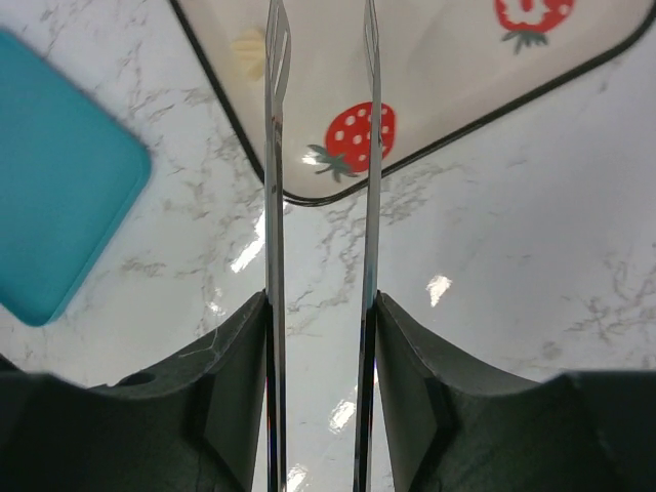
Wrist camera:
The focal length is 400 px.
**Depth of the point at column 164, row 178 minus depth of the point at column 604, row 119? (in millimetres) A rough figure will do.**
58 millimetres

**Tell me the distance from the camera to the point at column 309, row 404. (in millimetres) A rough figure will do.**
308 millimetres

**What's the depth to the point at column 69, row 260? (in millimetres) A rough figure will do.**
328 millimetres

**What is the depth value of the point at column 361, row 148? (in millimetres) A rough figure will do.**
272 millimetres

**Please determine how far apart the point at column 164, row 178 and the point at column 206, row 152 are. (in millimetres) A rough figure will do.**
40 millimetres

